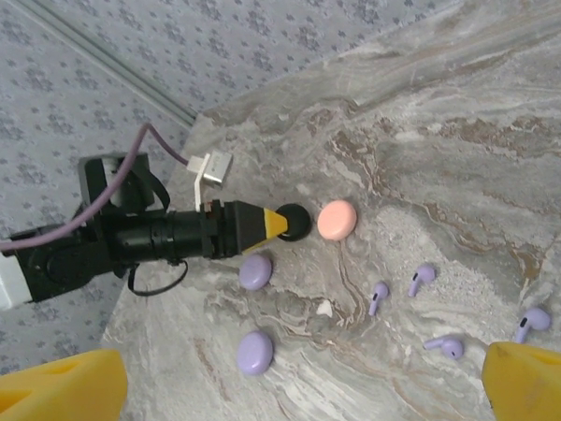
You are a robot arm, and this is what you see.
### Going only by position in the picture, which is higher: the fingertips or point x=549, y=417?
the fingertips

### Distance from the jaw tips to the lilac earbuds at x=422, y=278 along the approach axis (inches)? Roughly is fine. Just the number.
8

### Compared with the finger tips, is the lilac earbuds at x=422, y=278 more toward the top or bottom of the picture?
top

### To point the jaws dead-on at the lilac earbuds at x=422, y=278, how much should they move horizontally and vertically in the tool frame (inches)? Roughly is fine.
4 right and 5 down

